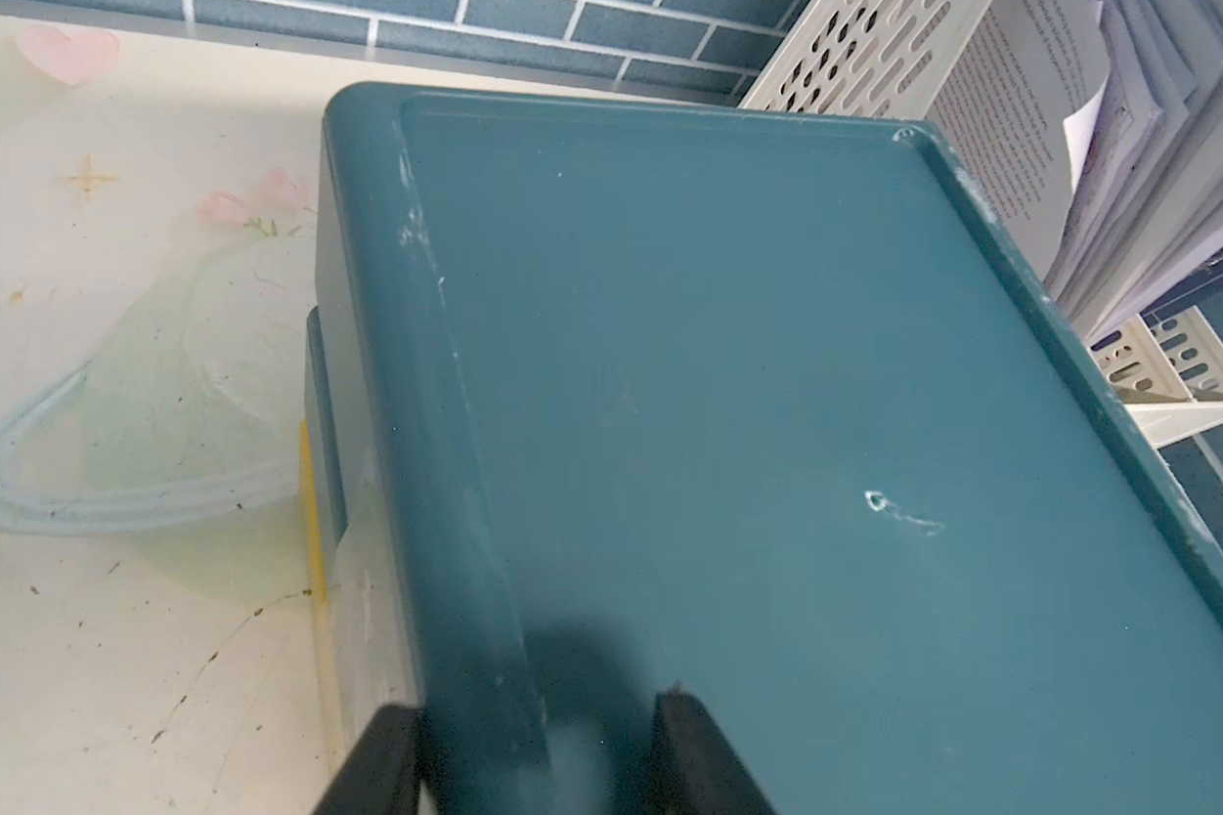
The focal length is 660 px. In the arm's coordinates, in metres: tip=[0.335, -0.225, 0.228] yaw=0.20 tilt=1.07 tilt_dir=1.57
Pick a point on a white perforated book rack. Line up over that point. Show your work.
White perforated book rack: at (872, 47)
Spot straight below the gripper: (538, 701)
Offset right in the picture ≈ 0.234 m
Offset up in the picture ≈ 0.330 m
Picture right, in the arm's axes = (cos(yaw), sin(yaw)) = (cos(0.20), sin(0.20)) = (0.980, 0.199)
Picture up, in the arm's axes = (-sin(yaw), cos(yaw)) = (-0.199, 0.980)
Move = offset right × picture right + offset up × picture up = 0.234 × (0.980, 0.199) + 0.330 × (-0.199, 0.980) = (0.164, 0.370) m
Target = tip + move = (0.335, -0.225) + (0.164, 0.370) = (0.499, 0.145) m
Length of the move = √(0.164² + 0.370²) = 0.405 m
Lined up to begin with (within 0.02 m)? 0.405 ≥ 0.02, so no
